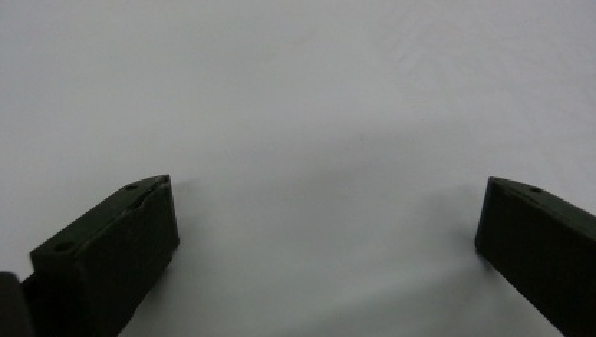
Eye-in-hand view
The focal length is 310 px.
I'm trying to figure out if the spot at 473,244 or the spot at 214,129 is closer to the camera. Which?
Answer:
I'd say the spot at 473,244.
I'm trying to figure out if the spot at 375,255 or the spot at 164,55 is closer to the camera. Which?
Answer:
I'd say the spot at 375,255.
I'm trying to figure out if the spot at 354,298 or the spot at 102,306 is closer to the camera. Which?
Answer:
I'd say the spot at 102,306.
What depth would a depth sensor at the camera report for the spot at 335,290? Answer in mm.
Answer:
The depth is 97 mm.
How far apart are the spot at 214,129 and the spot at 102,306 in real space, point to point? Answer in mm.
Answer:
Just about 76 mm.
